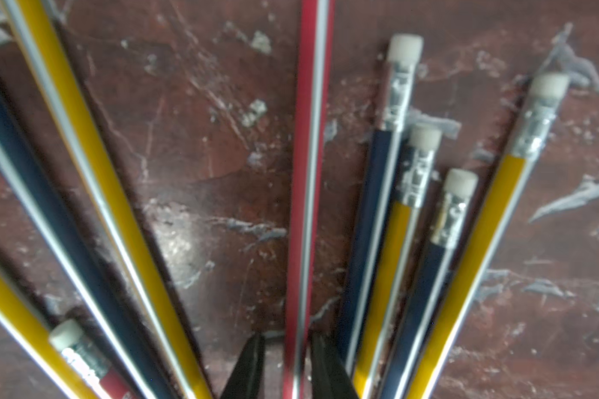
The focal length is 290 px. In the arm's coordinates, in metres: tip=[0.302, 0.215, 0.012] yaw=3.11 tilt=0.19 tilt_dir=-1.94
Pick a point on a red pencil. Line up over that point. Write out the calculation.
Red pencil: at (308, 156)
Where the gripper would land: (289, 350)
Offset right in the image: about 0.004 m
Offset up in the image: about 0.062 m
Image right, in the arm's axes = (cos(yaw), sin(yaw)) = (cos(3.11), sin(3.11)) = (-1.000, 0.032)
Image up, in the arm's axes = (-sin(yaw), cos(yaw)) = (-0.032, -1.000)
Move = offset right * image right + offset up * image up = 0.004 * (-1.000, 0.032) + 0.062 * (-0.032, -1.000) = (-0.006, -0.062) m
New position = tip + move = (0.302, 0.215) + (-0.006, -0.062) = (0.296, 0.153) m
Length of the move = sqrt((-0.006)^2 + (-0.062)^2) = 0.062 m
Lined up before the move (within 0.02 m)? 0.062 >= 0.02, so no
